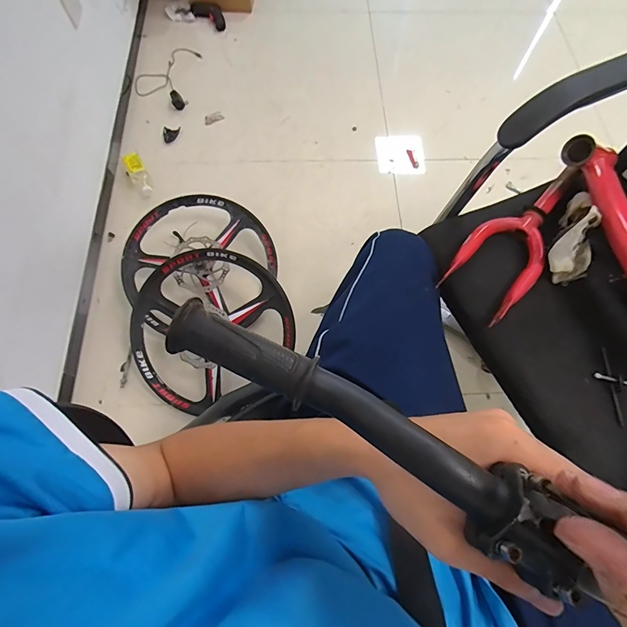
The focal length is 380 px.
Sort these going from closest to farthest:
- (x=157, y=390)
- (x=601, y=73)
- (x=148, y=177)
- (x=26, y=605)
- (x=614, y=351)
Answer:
1. (x=26, y=605)
2. (x=601, y=73)
3. (x=614, y=351)
4. (x=157, y=390)
5. (x=148, y=177)

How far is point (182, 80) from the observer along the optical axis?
1.475 metres

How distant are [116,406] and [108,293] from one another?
1.046 feet

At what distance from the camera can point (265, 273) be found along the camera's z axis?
921 mm

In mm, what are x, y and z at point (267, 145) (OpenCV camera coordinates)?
(-162, -589, 1327)

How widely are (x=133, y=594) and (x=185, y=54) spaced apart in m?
1.800

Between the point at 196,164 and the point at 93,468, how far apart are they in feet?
4.086

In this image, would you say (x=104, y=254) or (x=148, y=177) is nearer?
(x=104, y=254)

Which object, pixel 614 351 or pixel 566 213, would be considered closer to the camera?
pixel 614 351

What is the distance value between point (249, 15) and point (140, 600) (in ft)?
6.512

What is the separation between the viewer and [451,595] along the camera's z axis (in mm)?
341

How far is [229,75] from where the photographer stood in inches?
57.24

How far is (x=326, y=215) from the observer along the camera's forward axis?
4.043 ft

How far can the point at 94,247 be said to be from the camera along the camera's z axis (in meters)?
1.155

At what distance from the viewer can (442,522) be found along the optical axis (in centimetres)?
19.8

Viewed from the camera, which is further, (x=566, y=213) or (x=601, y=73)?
(x=566, y=213)

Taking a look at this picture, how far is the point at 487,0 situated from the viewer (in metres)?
2.023

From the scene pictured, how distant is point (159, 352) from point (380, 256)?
736 mm

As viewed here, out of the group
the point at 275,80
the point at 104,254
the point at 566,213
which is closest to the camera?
the point at 566,213

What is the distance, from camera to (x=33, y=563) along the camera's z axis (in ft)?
0.563

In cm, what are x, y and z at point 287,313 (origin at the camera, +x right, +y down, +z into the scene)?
(-6.2, -0.1, 91.1)

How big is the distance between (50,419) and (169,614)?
14.8 cm

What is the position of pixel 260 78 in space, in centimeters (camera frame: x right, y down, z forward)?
(-20.2, -89.4, 143.9)
